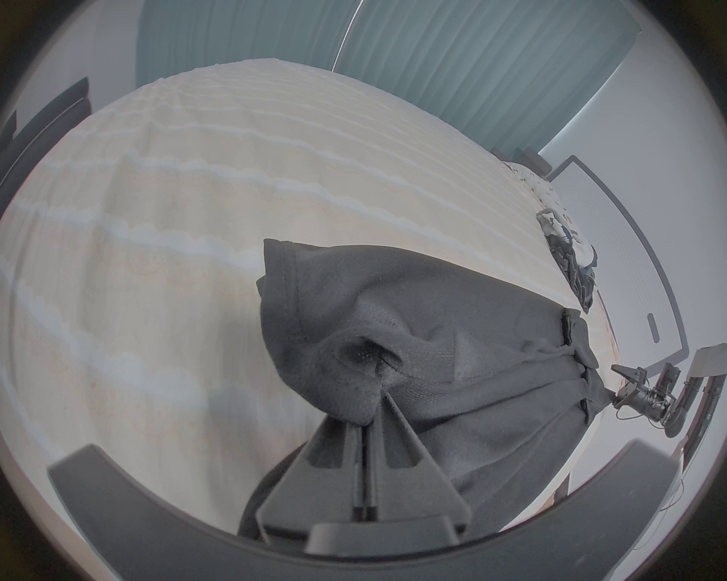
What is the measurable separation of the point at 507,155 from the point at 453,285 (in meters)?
2.001

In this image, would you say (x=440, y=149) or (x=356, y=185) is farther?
(x=440, y=149)

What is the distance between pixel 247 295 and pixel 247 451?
7.5 centimetres

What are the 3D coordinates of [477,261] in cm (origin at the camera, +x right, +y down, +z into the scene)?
(12.8, -3.2, 19.9)

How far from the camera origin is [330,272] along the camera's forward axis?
12.5cm

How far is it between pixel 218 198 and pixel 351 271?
109 millimetres

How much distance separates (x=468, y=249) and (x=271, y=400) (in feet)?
0.734

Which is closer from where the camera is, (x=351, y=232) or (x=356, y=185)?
(x=351, y=232)

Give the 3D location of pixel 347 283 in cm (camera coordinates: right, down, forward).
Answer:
(-0.9, -0.4, 12.5)

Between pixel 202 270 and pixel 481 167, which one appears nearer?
pixel 202 270

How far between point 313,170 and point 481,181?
439 millimetres

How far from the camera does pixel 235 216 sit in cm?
11.1

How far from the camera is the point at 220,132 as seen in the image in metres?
0.141

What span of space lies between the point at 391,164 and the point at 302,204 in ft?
0.514

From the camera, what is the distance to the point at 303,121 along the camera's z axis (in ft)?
0.679

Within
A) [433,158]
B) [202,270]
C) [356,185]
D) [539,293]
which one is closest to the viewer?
[202,270]

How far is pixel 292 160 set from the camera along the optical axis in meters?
0.157

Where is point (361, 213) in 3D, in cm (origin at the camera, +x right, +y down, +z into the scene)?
(-0.1, -6.3, 15.7)

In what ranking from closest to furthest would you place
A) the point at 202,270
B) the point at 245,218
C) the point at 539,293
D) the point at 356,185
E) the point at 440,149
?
the point at 202,270, the point at 245,218, the point at 356,185, the point at 539,293, the point at 440,149

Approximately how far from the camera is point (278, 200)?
13.0 centimetres

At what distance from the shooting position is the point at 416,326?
0.448 feet

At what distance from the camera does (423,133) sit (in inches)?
16.32

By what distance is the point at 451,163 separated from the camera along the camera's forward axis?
0.352 m
